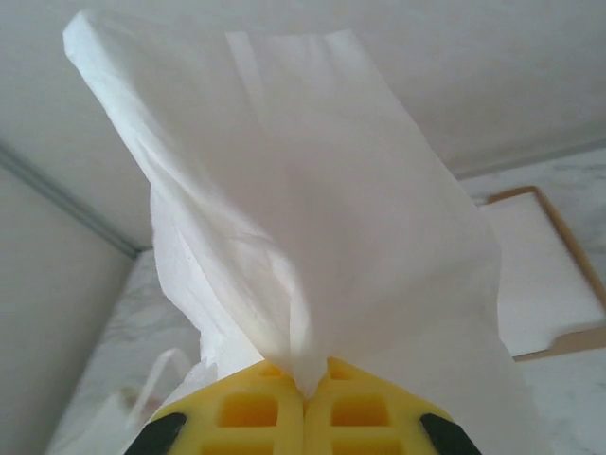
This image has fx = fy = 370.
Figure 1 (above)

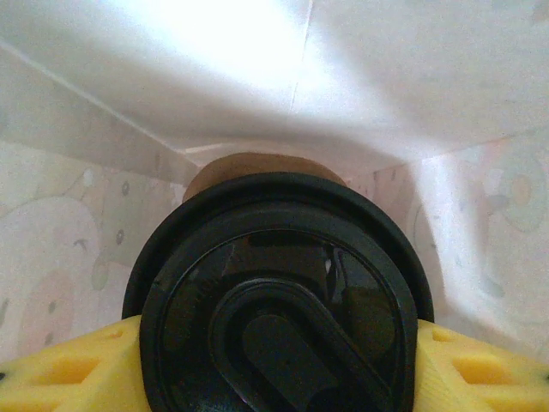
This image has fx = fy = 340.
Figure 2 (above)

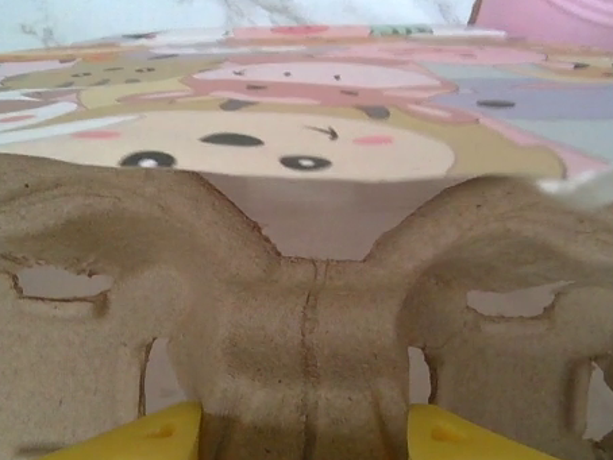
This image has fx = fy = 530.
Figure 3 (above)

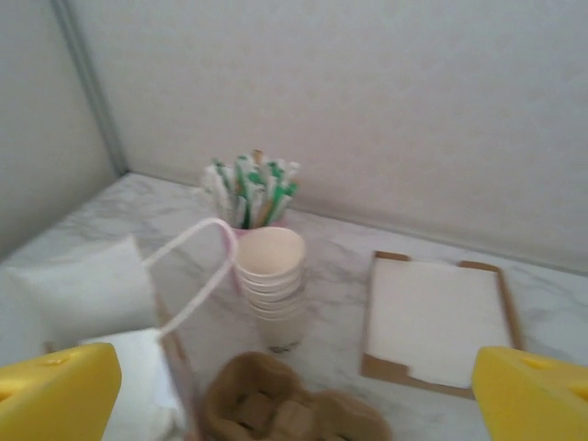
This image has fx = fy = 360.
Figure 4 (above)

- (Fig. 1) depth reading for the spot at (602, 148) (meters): 0.55
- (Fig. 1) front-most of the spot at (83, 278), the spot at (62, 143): spot at (62, 143)
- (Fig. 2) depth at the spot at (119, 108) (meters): 0.10
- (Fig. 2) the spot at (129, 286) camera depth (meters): 0.09
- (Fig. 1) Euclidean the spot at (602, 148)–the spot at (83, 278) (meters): 1.07
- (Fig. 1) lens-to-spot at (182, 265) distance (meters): 0.13
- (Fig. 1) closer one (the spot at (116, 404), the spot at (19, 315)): spot at (116, 404)
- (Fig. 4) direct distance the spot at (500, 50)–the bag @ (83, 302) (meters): 0.63
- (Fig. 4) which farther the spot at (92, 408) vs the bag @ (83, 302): bag @ (83, 302)
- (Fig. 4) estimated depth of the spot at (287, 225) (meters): 0.78
